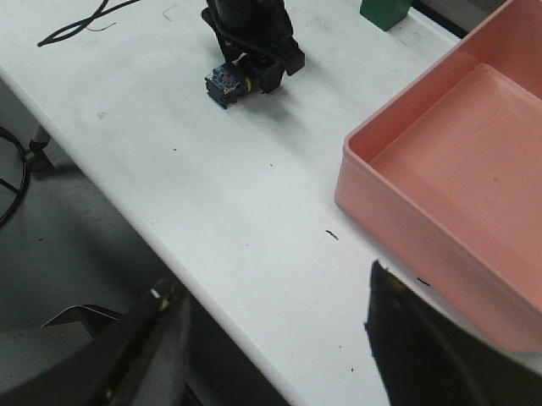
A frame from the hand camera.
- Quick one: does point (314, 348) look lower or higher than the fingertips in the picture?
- lower
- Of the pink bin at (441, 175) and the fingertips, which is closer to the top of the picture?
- the pink bin at (441, 175)
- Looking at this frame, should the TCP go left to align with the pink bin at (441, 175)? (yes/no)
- no
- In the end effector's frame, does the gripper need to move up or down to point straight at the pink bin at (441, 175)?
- down
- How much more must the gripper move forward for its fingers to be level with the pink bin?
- 0.344 meters
